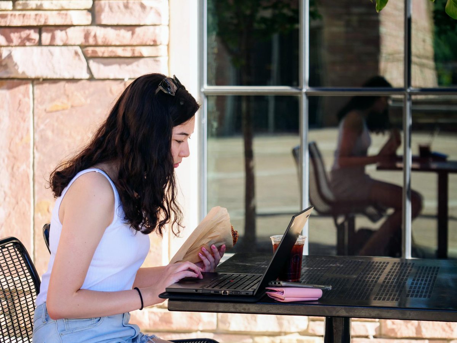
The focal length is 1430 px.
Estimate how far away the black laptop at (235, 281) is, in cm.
347.1
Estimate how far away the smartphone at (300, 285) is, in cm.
349.4
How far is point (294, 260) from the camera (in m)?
3.616
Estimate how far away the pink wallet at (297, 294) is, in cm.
341.7
